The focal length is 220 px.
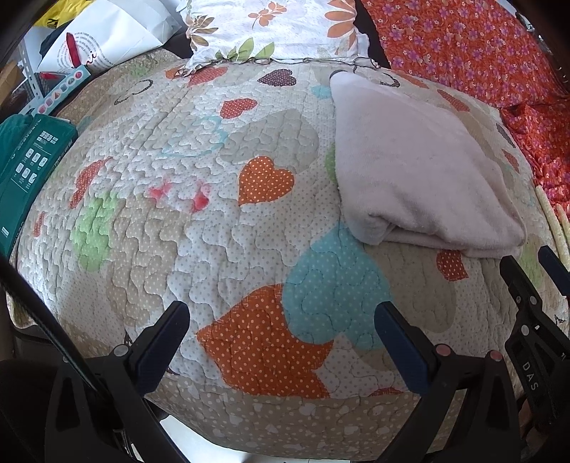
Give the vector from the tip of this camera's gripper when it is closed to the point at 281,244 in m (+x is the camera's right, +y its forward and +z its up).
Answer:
(-0.001, 0.039, 0.031)

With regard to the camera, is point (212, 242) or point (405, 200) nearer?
point (405, 200)

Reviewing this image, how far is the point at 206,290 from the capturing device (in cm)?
15.5

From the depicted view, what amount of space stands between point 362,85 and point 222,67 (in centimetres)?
31.1

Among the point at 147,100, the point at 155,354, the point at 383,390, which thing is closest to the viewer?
the point at 155,354

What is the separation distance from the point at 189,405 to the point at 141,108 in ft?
1.530

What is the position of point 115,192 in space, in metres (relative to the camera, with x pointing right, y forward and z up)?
(-0.200, 0.202, 0.056)

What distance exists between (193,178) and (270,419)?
0.231 meters

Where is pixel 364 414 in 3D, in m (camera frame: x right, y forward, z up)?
(0.060, 0.114, -0.129)

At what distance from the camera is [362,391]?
0.120 m

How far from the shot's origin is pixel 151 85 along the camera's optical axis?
35.1 cm

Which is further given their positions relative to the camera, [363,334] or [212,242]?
[212,242]

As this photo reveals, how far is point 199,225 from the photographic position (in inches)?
7.04

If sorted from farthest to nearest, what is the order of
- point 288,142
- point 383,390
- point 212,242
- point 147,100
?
1. point 147,100
2. point 288,142
3. point 212,242
4. point 383,390

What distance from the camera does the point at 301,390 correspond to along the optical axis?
0.411ft

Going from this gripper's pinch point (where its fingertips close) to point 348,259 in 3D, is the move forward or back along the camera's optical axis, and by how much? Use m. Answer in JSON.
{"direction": "forward", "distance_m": 0.029}

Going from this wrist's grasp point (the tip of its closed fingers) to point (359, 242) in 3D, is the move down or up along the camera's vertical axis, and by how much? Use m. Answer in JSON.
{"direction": "up", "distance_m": 0.032}

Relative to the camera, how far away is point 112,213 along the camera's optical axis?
18.6 cm

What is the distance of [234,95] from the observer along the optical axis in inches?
11.88

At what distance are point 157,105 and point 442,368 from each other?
47.8cm

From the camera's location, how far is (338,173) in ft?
0.531

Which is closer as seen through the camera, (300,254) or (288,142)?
(300,254)

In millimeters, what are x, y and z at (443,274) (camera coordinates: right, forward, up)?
(138, 149, -30)

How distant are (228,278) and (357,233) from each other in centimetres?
10.2

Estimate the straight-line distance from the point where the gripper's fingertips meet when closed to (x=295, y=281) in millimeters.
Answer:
28

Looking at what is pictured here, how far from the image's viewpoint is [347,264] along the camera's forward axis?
0.520ft

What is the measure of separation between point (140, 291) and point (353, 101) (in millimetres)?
281
